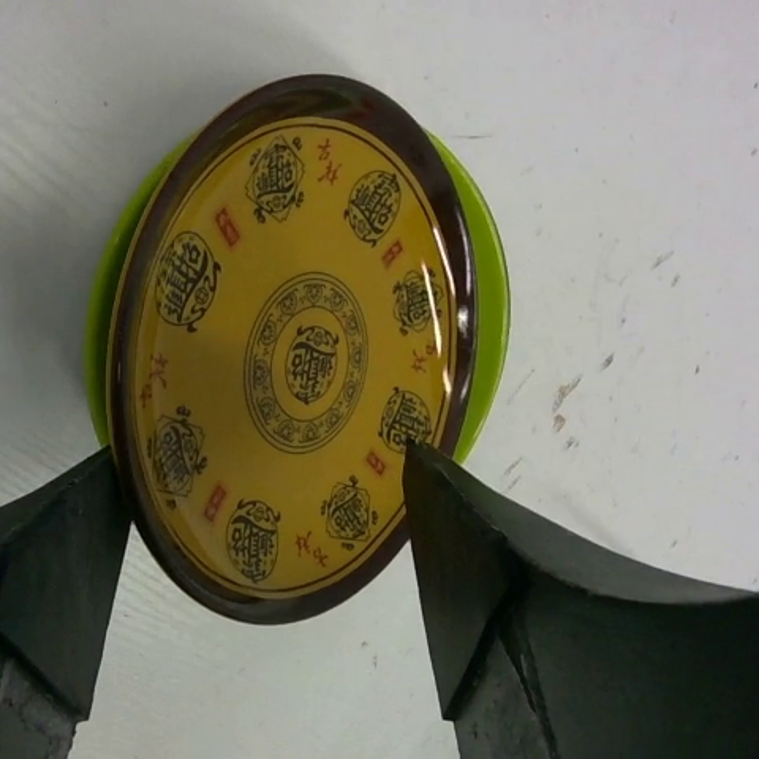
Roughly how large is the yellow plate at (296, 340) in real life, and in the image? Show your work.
Real span ≈ 15.4 cm
Edges: (258, 620), (326, 76)
Span in pixels = √((326 − 258)² + (620 − 76)²) = 548 px
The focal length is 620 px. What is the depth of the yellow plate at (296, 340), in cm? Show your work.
Depth = focal length × real span / span in pixels = 620 × 15.4 / 548 = 17.4 cm
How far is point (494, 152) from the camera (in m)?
0.232
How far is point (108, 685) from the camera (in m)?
0.210
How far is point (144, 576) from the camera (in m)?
0.208
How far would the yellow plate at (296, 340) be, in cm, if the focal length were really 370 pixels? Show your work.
Depth = focal length × real span / span in pixels = 370 × 15.4 / 548 = 10.4 cm
